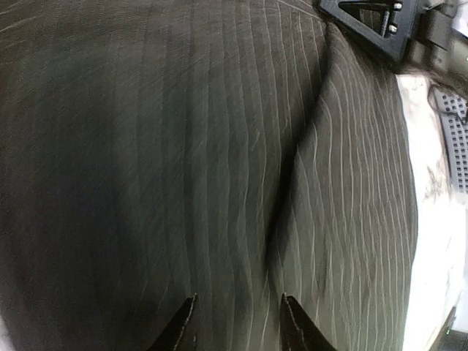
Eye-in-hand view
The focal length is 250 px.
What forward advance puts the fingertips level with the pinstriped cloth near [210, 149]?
0.046 m
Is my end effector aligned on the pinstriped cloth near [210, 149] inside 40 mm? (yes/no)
no
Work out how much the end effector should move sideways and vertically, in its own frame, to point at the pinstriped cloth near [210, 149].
left: 0.014 m, up: 0.053 m
